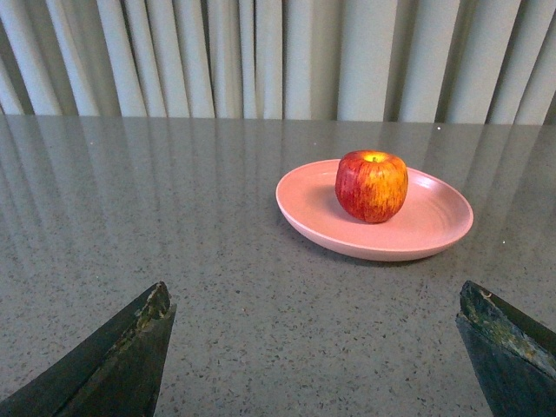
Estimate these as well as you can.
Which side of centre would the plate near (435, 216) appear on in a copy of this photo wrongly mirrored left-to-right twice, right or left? right
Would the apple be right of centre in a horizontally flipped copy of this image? no
